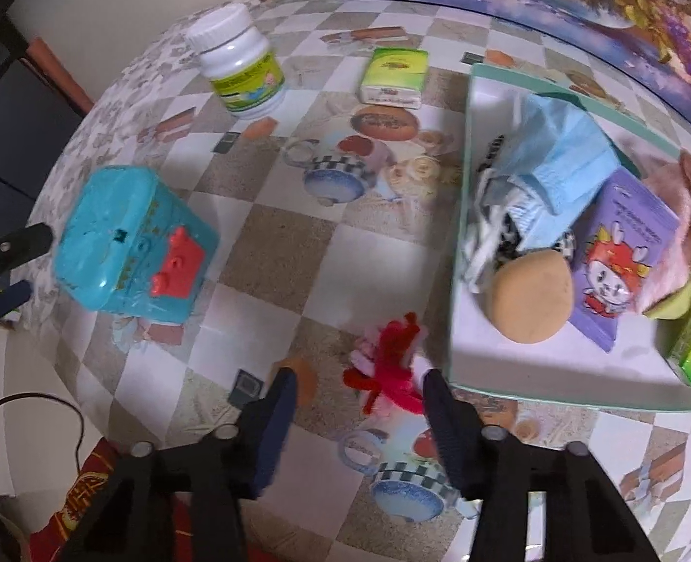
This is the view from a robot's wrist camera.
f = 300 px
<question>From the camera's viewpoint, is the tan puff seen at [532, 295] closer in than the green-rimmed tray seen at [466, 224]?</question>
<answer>Yes</answer>
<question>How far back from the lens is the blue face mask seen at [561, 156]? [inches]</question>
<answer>Close to 4.1 in.</answer>
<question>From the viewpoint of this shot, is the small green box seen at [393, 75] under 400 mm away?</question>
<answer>Yes</answer>
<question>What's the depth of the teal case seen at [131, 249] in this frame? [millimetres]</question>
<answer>118 mm.</answer>
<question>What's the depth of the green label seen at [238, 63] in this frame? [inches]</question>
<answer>Roughly 6.7 in from the viewpoint.</answer>
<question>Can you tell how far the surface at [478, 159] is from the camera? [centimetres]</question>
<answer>Close to 17.9 cm.</answer>
